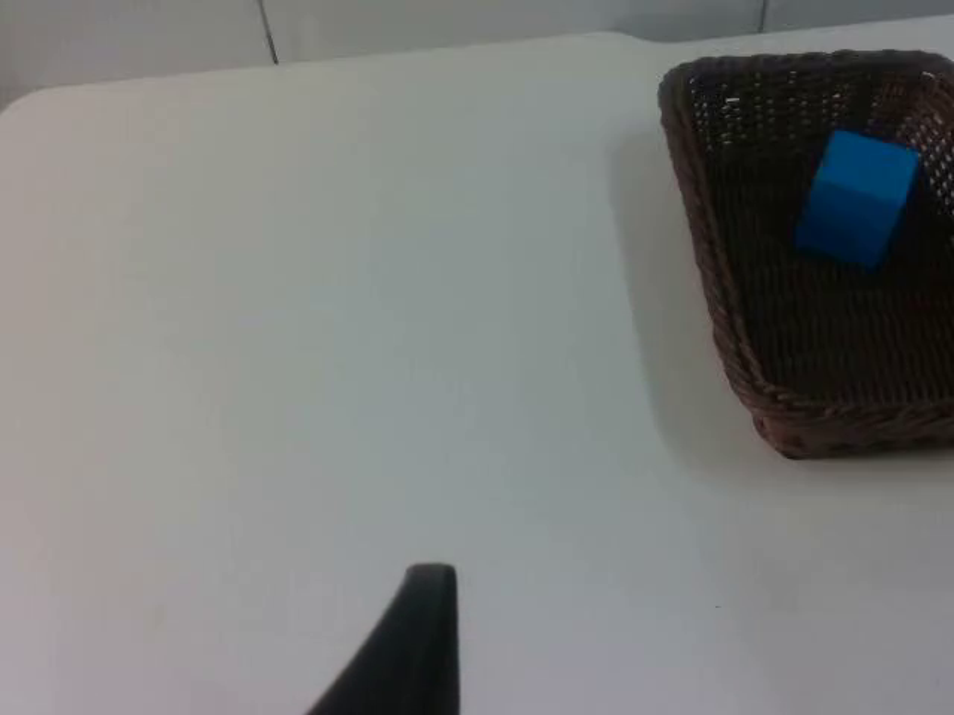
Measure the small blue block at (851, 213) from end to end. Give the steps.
Physical size ≈ 6.8 cm
Opposite edges: (836, 258), (876, 141)
Size in pixels = sqrt((876 - 836)^2 + (258 - 141)^2) = 124 px
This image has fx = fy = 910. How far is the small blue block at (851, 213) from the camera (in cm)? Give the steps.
Distance from the camera = focal length * physical size / size in pixels = 910 * 6.8 / 124 = 49.9 cm
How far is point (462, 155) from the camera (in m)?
0.65
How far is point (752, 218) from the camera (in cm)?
57.1
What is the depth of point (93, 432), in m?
0.50
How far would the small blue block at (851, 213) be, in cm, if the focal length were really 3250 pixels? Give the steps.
Distance from the camera = focal length * physical size / size in pixels = 3250 * 6.8 / 124 = 178.2 cm
